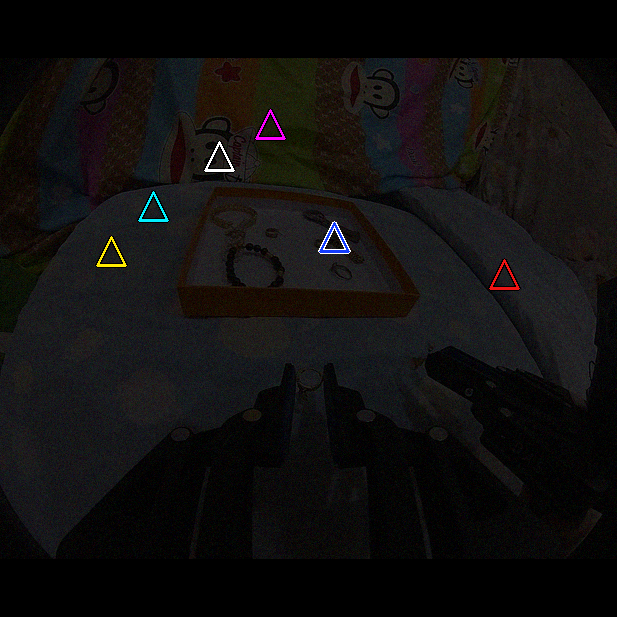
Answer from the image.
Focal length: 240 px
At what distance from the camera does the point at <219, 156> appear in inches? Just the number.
15.0

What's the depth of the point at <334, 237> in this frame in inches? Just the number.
11.4

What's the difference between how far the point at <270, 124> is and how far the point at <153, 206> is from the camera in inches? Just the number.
4.8

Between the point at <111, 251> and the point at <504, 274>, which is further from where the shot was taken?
point at <504, 274>

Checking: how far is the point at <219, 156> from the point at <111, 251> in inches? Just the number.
12.0

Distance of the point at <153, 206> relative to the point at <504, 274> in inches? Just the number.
24.0

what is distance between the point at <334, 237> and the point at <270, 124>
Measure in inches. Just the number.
13.6

